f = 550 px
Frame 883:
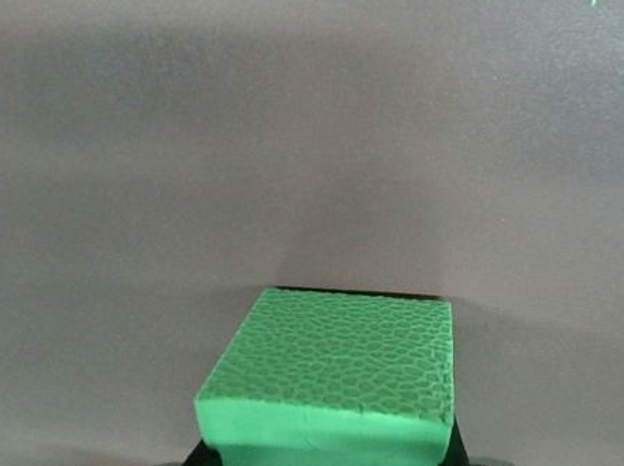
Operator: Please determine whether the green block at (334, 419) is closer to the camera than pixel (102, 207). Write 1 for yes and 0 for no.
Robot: 1
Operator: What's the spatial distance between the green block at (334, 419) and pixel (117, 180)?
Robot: 107 millimeters
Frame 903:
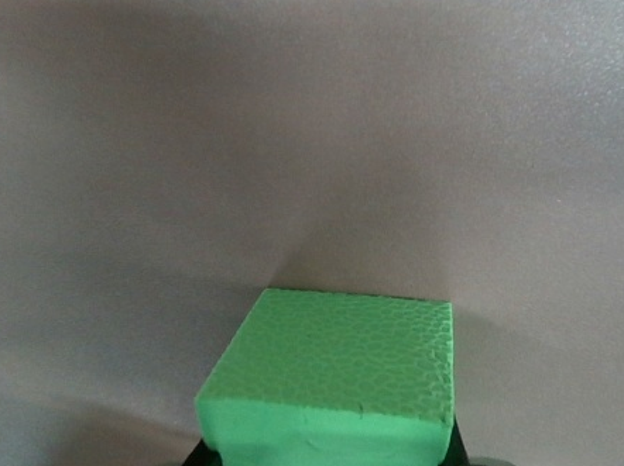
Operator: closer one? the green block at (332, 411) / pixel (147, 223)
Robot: the green block at (332, 411)
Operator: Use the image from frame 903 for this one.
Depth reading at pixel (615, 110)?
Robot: 138 millimeters
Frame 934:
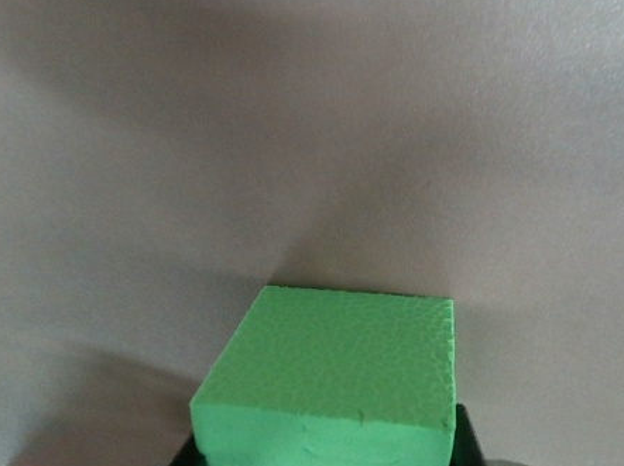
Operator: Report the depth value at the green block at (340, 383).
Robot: 128 millimeters
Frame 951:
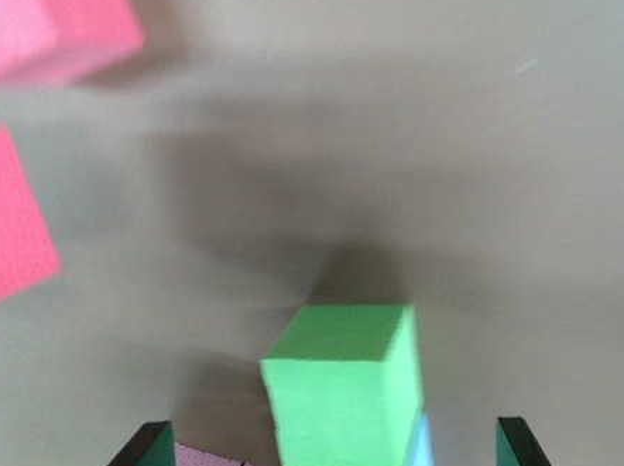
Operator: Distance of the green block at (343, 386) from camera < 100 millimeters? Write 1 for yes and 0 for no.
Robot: 0
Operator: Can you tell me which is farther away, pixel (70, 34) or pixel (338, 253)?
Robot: pixel (338, 253)
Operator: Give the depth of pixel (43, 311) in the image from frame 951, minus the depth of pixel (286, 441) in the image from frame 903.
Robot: 252 millimeters
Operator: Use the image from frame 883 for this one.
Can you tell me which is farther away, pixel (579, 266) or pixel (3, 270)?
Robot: pixel (3, 270)
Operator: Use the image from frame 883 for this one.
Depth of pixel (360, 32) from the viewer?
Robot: 153 millimeters
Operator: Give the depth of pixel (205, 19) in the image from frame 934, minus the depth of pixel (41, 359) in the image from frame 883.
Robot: -57 millimeters
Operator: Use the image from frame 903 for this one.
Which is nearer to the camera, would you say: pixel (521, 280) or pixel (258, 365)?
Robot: pixel (258, 365)
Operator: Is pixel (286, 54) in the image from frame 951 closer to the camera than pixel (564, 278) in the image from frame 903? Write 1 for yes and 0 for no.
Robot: 0
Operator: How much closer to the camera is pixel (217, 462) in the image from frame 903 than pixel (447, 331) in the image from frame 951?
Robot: 154 millimeters
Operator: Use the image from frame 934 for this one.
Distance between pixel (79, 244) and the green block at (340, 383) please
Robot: 106 millimeters
